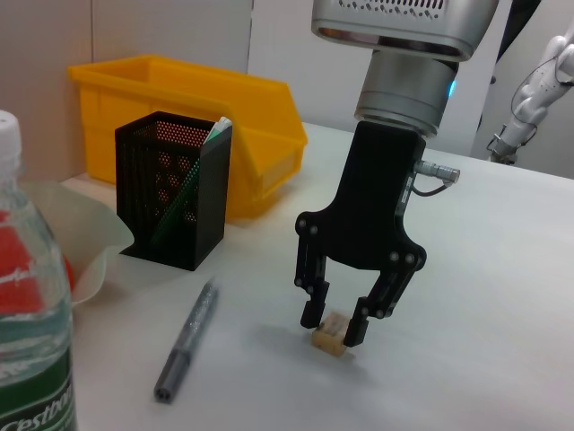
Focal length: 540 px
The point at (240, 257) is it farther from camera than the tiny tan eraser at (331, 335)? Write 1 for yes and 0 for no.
1
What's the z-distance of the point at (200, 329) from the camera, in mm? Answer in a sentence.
In this image, the depth of the point at (200, 329) is roughly 377 mm.
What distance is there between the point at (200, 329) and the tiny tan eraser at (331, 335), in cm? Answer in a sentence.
In the real scene, the point at (200, 329) and the tiny tan eraser at (331, 335) are separated by 9.0 cm, point to point.
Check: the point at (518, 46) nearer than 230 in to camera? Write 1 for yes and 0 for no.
1
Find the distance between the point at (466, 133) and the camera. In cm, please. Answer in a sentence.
From the lens, the point at (466, 133) is about 90.2 cm away.
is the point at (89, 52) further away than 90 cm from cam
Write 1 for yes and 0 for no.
0
